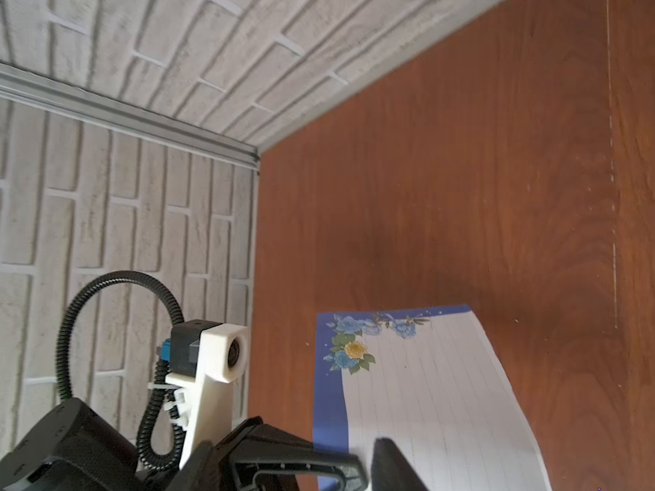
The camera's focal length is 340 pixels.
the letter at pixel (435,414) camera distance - 0.209 metres.
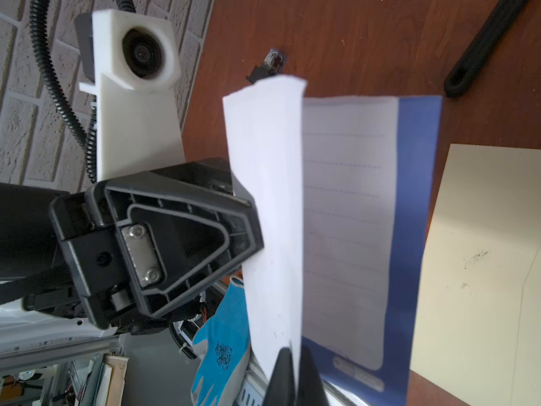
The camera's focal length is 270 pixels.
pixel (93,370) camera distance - 0.730 metres.
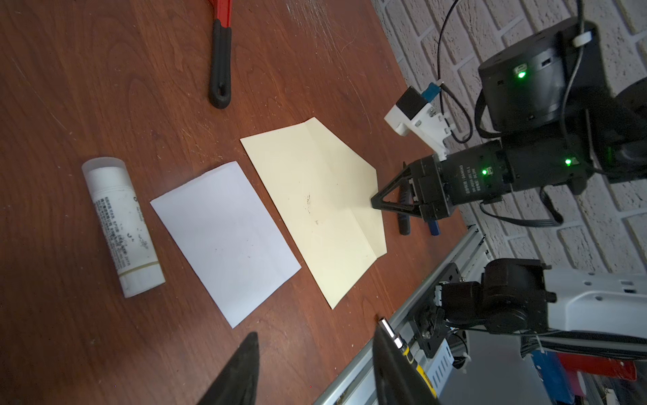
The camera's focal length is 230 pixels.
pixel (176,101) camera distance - 0.237 metres.
